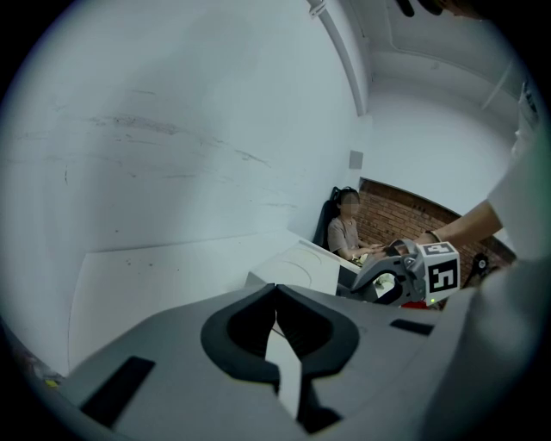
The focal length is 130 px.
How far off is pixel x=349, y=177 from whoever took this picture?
145.2 cm
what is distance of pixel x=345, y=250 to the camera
92.2 cm
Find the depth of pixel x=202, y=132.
26.5 cm
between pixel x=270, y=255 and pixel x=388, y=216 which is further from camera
Pixel x=388, y=216
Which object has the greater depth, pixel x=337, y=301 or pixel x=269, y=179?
Pixel x=269, y=179
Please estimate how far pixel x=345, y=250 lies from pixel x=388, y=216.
100.6 cm
